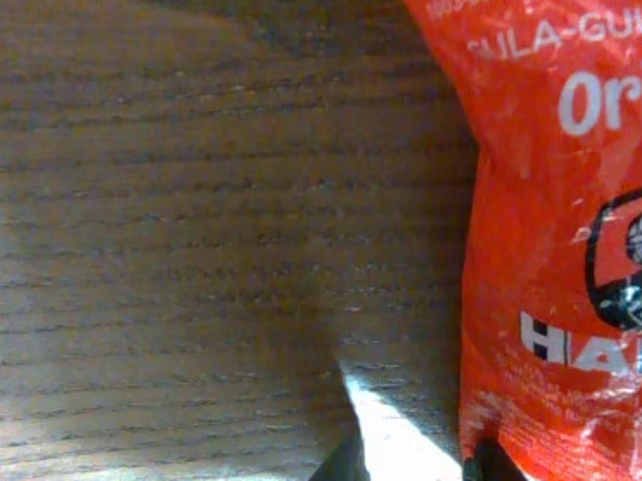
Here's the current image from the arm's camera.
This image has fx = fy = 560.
Distance of the spot at pixel [564, 234] from the lens?
Approximately 2.6 in.
dist the spot at pixel [625, 274] to the spot at pixel [564, 234]?
Approximately 0.4 in.
How far into the scene is the spot at pixel [514, 255], counting from the camera?
Its depth is about 2.7 in.
Now find how far the spot at pixel [514, 255] is from the spot at pixel [578, 118].
The distance is about 0.7 in.
At what distance from the camera does the spot at pixel [44, 170] appear?
Looks like 3.1 in.
